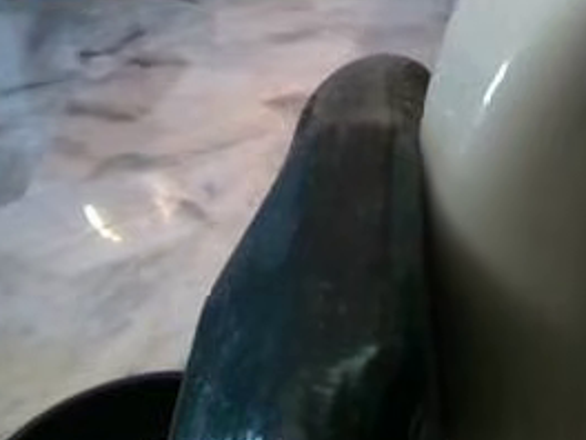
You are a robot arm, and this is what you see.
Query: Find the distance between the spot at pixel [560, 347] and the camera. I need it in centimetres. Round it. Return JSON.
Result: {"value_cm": 7}
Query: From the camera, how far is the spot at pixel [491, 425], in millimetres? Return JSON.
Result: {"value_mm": 75}
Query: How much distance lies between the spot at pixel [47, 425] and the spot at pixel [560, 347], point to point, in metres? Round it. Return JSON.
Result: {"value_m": 0.79}
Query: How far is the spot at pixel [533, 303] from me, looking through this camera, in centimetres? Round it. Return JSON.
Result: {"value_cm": 7}
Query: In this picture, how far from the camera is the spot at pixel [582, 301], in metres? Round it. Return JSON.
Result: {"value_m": 0.07}
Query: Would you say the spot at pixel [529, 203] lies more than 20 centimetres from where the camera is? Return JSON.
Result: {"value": false}
